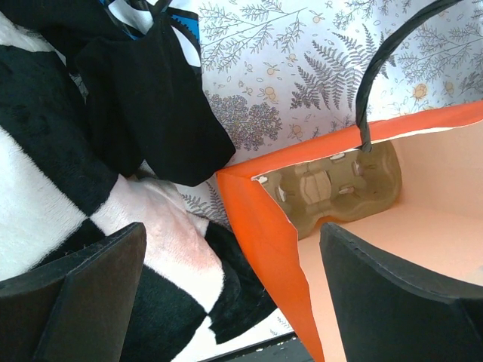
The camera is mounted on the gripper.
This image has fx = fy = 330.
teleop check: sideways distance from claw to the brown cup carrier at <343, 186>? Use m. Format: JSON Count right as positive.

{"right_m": 0.130}

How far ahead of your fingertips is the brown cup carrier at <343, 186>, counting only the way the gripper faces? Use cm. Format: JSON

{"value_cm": 17.4}

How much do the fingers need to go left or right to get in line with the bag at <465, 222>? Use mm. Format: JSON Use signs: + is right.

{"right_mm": 212}

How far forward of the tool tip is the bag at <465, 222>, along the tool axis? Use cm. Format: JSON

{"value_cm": 8.3}

